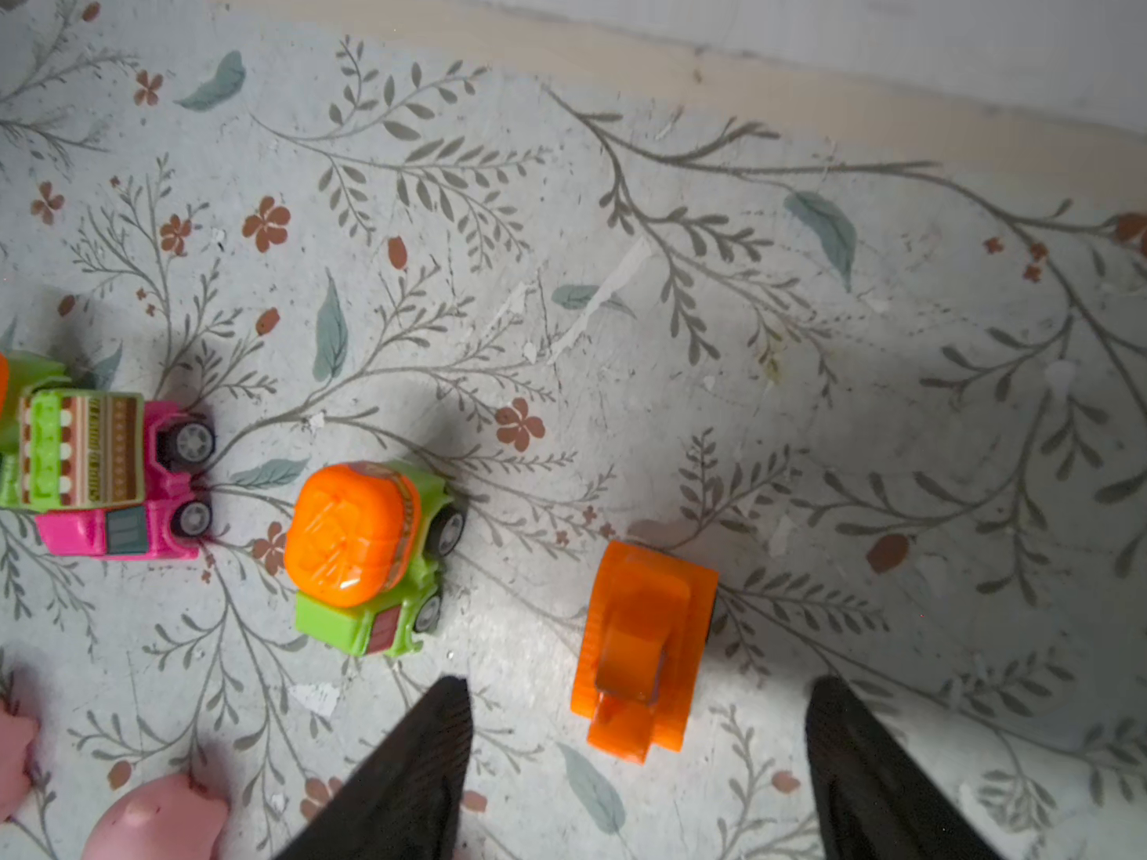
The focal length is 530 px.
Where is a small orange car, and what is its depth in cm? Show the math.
Position in the image: (654, 594)
Edge pixels: (583, 642), (697, 668)
Size in the image = √((697 − 583)² + (668 − 642)²) = 117 px
True size ≈ 2.8 cm
Distance from the camera = focal length × true size / size in the image = 530 × 2.8 / 117 = 12.7 cm
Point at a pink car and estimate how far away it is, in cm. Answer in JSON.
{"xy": [116, 453], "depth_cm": 14.7}
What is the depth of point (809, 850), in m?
0.13
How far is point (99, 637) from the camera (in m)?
0.18
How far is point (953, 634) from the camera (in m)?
0.13
